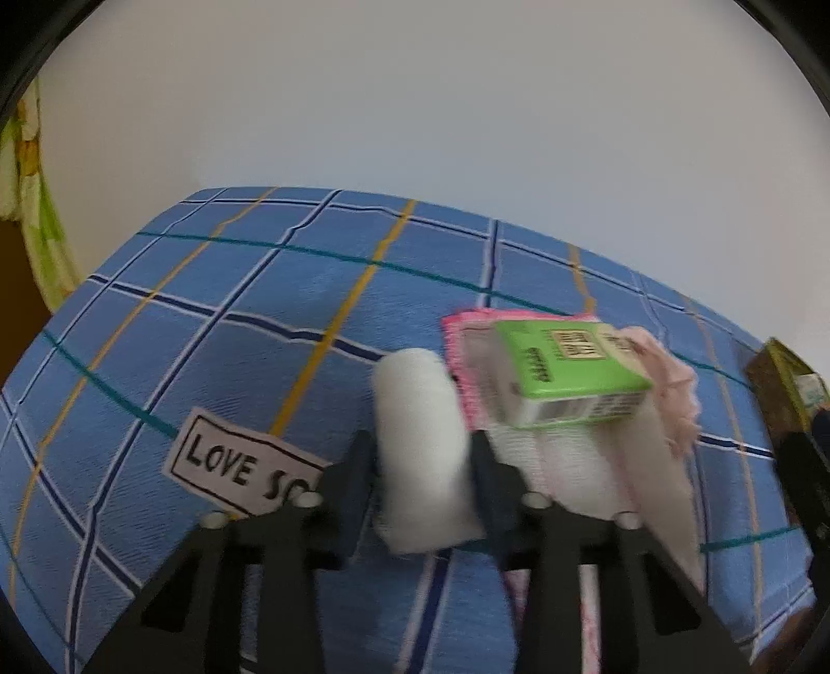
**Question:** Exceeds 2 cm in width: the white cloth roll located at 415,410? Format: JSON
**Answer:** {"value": true}

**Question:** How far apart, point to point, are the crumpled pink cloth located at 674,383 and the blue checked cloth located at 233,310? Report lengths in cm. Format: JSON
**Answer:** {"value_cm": 26.3}

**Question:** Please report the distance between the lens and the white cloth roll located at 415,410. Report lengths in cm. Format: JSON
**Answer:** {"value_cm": 11.3}

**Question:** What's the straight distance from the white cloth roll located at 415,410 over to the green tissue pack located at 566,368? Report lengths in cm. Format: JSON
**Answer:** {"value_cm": 6.2}

